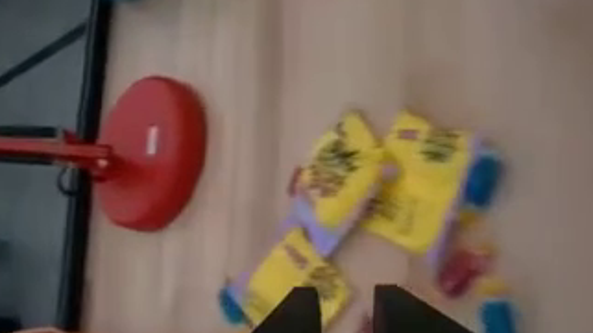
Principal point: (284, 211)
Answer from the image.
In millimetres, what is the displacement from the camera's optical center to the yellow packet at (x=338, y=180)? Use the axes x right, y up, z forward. (37, 20, 398)
